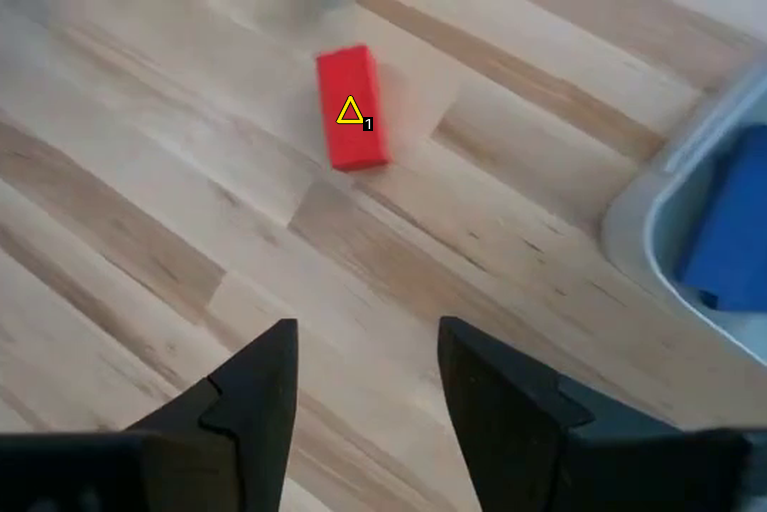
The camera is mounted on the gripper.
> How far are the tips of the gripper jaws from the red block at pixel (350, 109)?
The red block at pixel (350, 109) is 16.6 cm away.
